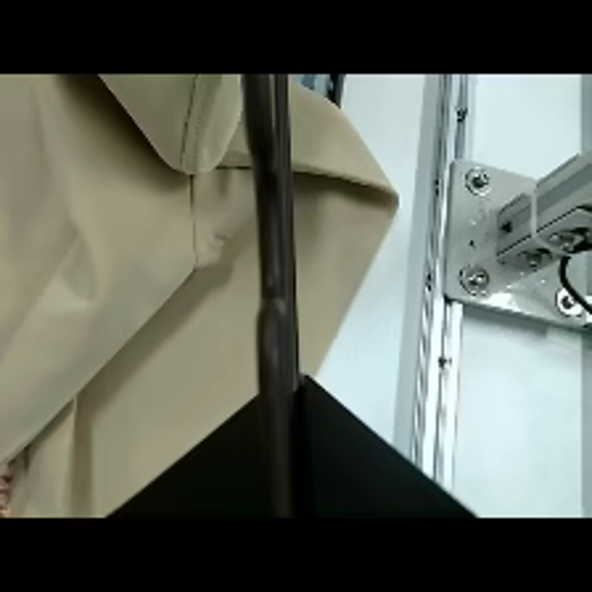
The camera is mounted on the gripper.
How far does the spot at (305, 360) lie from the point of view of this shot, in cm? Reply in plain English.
From the viewpoint of this photo, the spot at (305, 360) is 37.1 cm away.
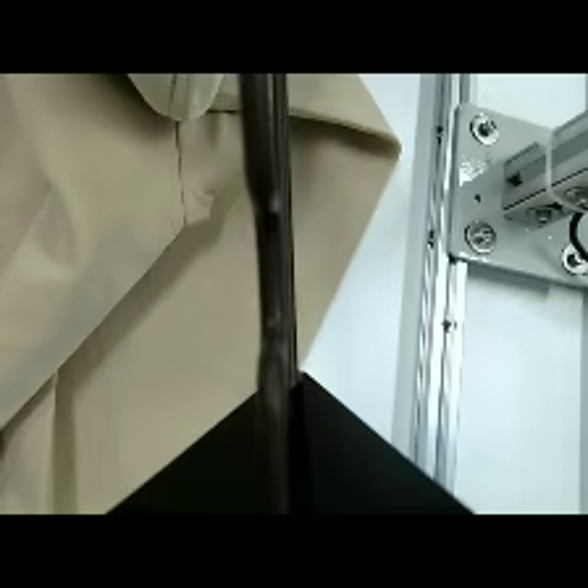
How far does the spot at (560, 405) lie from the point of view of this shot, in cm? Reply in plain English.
From the viewpoint of this photo, the spot at (560, 405) is 38.5 cm away.
